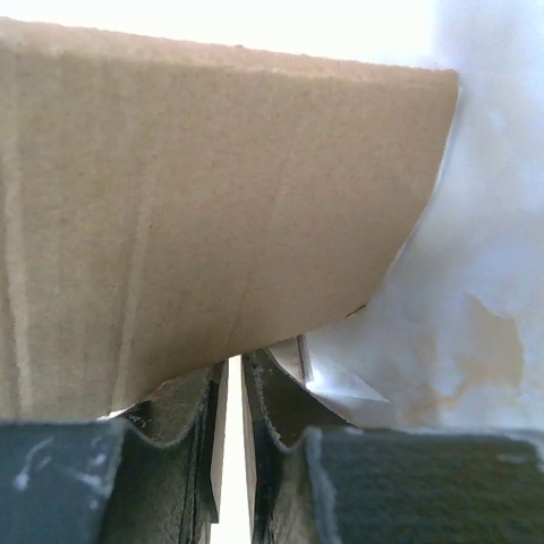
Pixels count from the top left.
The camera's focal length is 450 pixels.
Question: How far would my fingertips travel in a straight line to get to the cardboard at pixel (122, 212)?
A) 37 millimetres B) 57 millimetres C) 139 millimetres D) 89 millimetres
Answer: D

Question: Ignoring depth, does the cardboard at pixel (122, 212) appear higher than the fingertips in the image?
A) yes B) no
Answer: A

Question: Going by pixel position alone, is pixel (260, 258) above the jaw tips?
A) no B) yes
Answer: B

